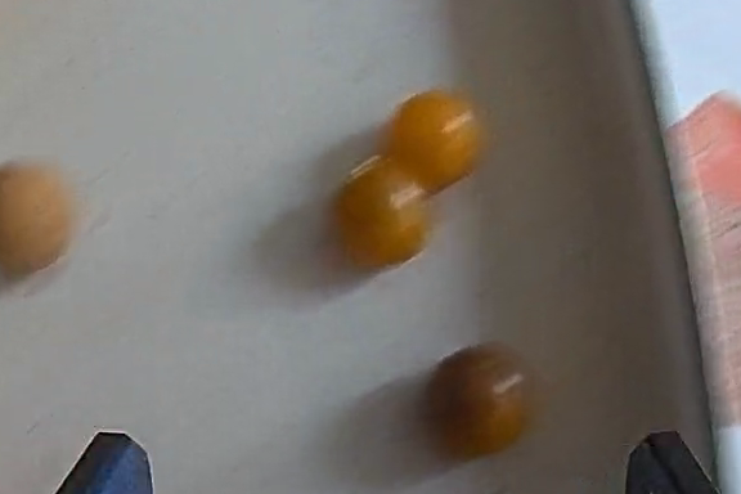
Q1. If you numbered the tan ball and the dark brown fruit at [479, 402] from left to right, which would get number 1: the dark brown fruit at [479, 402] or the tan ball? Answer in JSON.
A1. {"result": "the tan ball"}

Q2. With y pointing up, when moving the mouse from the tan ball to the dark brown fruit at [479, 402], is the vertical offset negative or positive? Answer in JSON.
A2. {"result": "negative"}

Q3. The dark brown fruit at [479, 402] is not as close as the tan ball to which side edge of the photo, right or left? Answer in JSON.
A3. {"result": "left"}

